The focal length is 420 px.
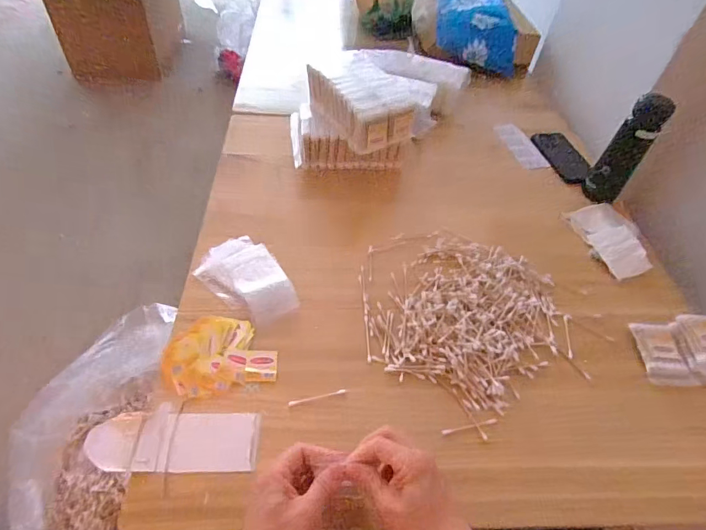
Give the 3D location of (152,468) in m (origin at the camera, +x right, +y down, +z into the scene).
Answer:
(-0.214, 0.217, 0.451)

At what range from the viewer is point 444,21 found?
3.439 ft

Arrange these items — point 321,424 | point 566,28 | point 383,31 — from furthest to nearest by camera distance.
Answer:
1. point 383,31
2. point 566,28
3. point 321,424

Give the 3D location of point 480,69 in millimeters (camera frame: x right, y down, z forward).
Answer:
(309, -472, 1026)

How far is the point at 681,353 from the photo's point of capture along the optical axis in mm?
539

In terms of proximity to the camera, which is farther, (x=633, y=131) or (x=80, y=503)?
(x=80, y=503)

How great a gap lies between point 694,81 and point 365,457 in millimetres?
760

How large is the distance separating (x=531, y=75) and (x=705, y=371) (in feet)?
2.736

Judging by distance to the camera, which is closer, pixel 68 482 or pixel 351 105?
pixel 351 105

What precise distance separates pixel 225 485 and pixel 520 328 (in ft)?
1.352

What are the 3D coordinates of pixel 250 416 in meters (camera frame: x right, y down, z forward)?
(-0.118, 0.174, 0.486)

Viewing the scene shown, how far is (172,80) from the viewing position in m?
1.962

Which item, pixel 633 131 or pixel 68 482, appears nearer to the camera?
pixel 633 131

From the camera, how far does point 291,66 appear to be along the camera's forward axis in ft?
3.400

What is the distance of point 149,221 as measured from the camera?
1454mm

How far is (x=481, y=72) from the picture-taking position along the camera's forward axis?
1.030 metres

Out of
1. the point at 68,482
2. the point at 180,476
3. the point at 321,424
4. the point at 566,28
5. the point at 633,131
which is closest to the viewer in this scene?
the point at 180,476

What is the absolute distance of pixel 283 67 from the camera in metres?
1.030

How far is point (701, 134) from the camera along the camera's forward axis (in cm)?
66.1

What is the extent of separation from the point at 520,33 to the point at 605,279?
658 mm

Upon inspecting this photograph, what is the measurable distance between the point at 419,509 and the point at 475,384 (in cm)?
20.4

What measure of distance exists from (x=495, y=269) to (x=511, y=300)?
62mm

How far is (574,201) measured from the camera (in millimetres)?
746
